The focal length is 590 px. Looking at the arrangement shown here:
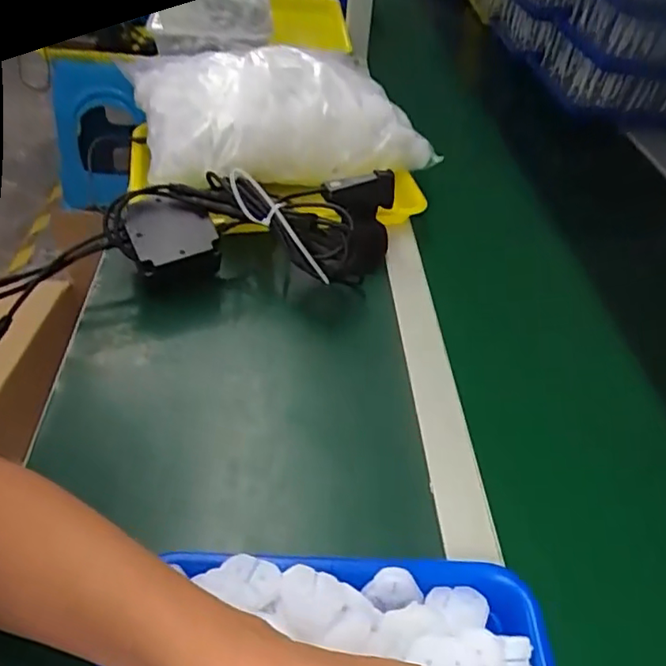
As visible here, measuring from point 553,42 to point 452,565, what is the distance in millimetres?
989

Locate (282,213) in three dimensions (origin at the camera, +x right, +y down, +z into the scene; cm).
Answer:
(-5.1, -12.0, 59.5)

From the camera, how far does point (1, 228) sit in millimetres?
2075

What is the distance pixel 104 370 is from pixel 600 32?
84.9 cm

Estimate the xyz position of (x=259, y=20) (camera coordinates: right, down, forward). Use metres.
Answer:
(-0.112, -0.478, 0.904)

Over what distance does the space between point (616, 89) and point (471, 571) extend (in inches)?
31.93

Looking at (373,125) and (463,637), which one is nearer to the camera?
(463,637)

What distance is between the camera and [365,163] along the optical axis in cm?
71.2

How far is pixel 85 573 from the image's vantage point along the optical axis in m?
0.29

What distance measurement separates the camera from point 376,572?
363 mm

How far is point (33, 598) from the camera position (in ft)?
1.00

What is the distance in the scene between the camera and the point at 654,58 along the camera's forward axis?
32.52 inches

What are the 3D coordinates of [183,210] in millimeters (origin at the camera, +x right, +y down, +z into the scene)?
(-148, -121, 585)

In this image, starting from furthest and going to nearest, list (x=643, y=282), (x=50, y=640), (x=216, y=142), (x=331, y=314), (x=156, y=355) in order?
(x=643, y=282)
(x=216, y=142)
(x=331, y=314)
(x=156, y=355)
(x=50, y=640)

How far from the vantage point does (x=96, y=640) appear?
10.93 inches

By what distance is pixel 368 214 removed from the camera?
2.146 ft

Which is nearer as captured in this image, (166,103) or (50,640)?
(50,640)

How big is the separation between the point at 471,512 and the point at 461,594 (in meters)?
0.25

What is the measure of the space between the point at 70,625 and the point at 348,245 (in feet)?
1.28

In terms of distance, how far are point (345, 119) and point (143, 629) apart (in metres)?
0.60

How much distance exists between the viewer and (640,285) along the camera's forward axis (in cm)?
123.1

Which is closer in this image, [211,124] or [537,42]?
[211,124]

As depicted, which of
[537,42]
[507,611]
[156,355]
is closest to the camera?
[507,611]
